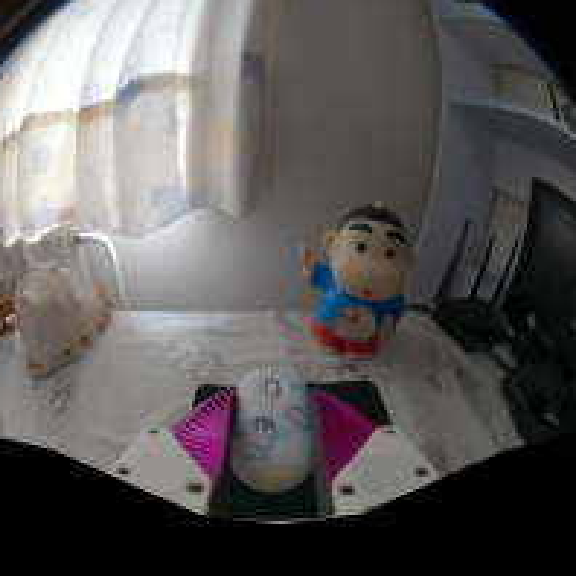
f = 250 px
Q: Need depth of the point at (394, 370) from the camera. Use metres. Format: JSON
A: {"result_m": 0.362}
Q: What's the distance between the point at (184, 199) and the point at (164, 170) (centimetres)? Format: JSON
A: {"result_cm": 9.5}
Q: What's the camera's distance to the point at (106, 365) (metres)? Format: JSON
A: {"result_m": 0.291}
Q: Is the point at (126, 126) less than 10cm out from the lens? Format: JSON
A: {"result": false}
